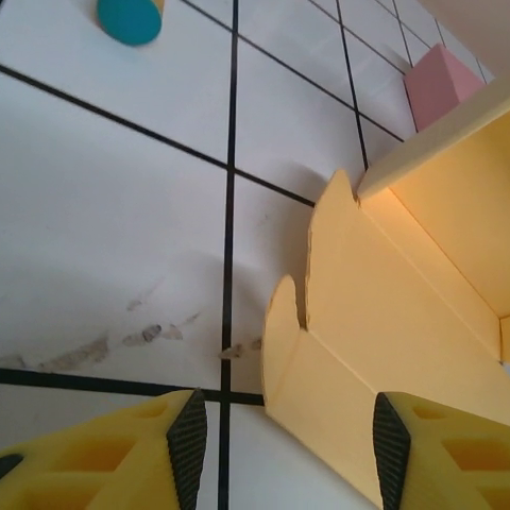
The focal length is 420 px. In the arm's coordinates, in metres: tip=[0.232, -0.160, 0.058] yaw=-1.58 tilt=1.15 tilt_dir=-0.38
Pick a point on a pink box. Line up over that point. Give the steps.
Pink box: at (440, 82)
Where the gripper would land: (181, 438)
Gap right in the picture ≈ 0.168 m
Gap up in the picture ≈ 0.279 m
Picture right, in the arm's axes = (cos(yaw), sin(yaw)) = (cos(-1.58), sin(-1.58)) = (-0.009, -1.000)
Picture up, in the arm's axes = (-sin(yaw), cos(yaw)) = (1.000, -0.009)
Move = gap right * picture right + gap up * picture up = 0.168 * (-0.009, -1.000) + 0.279 * (1.000, -0.009) = (0.277, -0.171) m
New position = tip + move = (0.232, -0.160) + (0.277, -0.171) = (0.509, -0.331) m
Distance to move = sqrt(0.277^2 + (-0.171)^2) = 0.326 m
Lined up already (within 0.02 m)? 0.326 >= 0.02, so no
